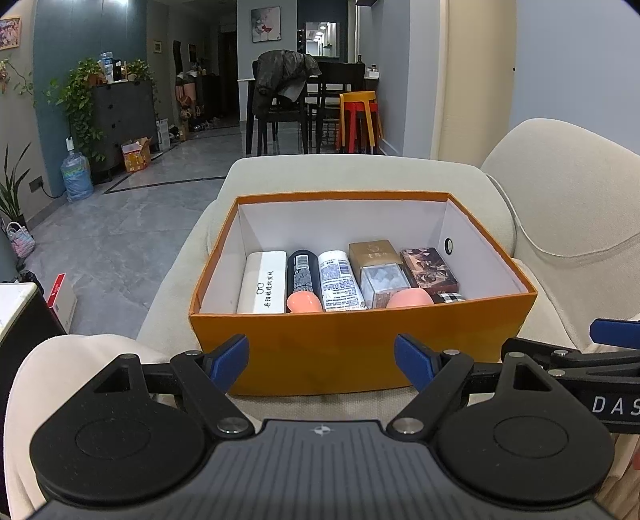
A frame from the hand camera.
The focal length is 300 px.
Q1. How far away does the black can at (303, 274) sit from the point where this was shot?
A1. Estimated at 39.1 cm.

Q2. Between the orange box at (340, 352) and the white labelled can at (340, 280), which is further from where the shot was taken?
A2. The white labelled can is farther.

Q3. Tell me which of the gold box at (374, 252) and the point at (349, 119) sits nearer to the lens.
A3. The gold box at (374, 252) is closer to the camera.

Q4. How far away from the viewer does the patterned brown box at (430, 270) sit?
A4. It's 40.3 cm away.

